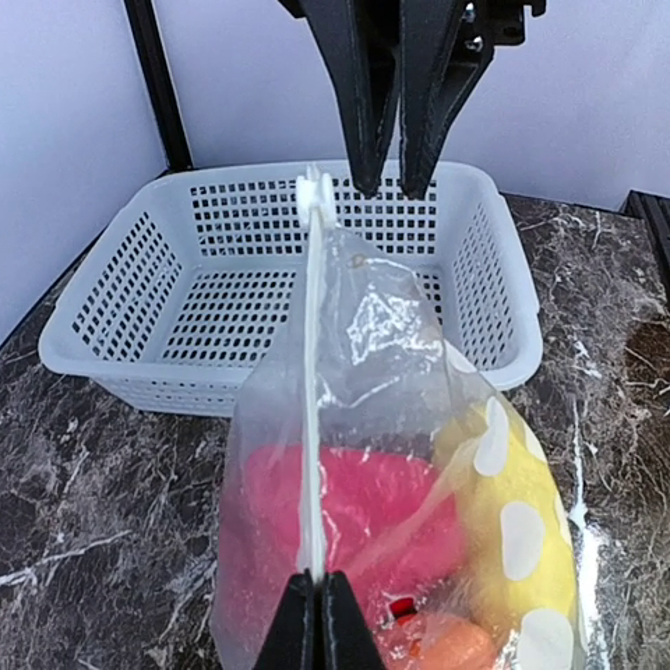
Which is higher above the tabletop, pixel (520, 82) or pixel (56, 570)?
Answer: Pixel (520, 82) is higher.
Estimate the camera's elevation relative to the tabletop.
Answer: The camera is at 315 mm.
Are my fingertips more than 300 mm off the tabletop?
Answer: nope
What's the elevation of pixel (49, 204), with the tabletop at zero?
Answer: It's 77 mm up.
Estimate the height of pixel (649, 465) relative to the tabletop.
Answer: It's 0 mm up.
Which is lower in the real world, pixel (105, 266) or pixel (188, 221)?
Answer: It's pixel (188, 221).
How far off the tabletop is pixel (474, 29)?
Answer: Its height is 281 mm.
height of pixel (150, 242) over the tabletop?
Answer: Its height is 69 mm.
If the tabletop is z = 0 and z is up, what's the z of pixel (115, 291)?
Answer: It's 74 mm up.
